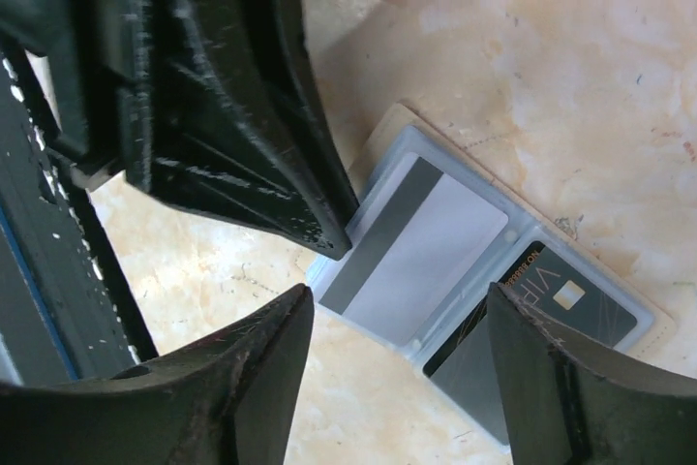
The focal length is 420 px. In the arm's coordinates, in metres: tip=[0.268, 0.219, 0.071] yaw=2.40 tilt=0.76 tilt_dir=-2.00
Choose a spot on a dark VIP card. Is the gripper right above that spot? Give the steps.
Dark VIP card: at (551, 286)
Going straight down, the gripper lands at: (430, 265)
Offset right in the image ≈ 0.054 m
Offset up in the image ≈ -0.005 m
Image right, in the arm's axes = (cos(yaw), sin(yaw)) = (cos(2.40), sin(2.40)) = (-0.737, 0.675)
Image up, in the arm's axes = (-sin(yaw), cos(yaw)) = (-0.675, -0.737)
Move = offset right · image right + offset up · image up = 0.054 · (-0.737, 0.675) + (-0.005) · (-0.675, -0.737) = (-0.036, 0.040) m
New position = tip + move = (0.268, 0.219) + (-0.036, 0.040) = (0.232, 0.259) m
Distance to move = √((-0.036)² + 0.040²) = 0.054 m
Lined up (within 0.02 m)? 0.054 ≥ 0.02, so no
